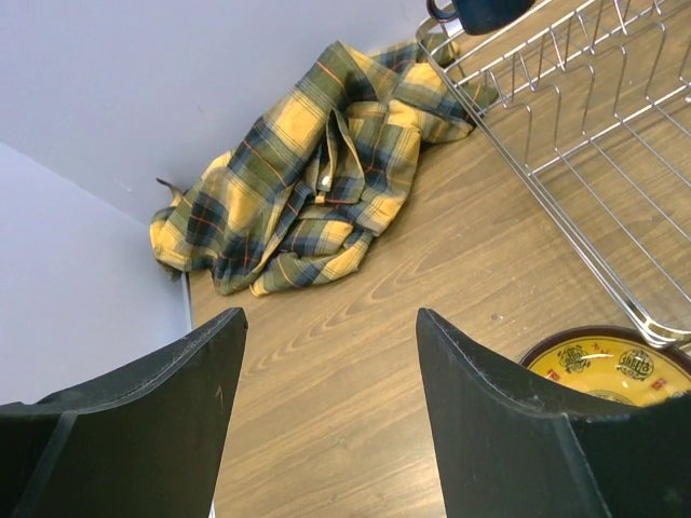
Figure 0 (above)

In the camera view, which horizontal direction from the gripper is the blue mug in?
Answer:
right
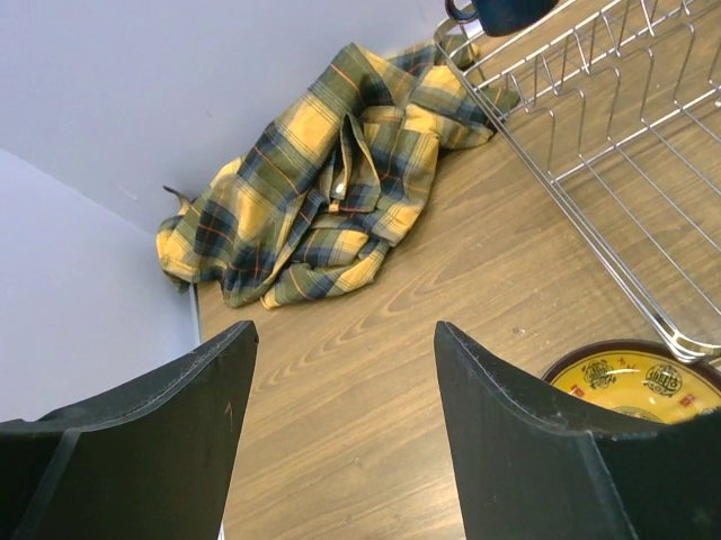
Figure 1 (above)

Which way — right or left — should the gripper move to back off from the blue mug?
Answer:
left
